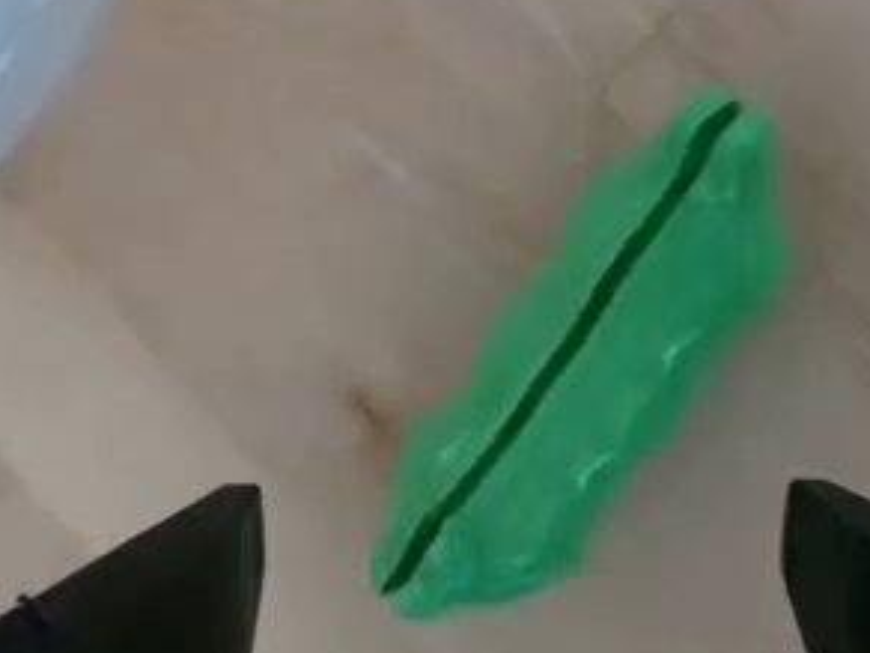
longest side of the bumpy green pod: 9.1 cm.
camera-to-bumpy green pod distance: 13.4 cm.
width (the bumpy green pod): 3.1 cm.
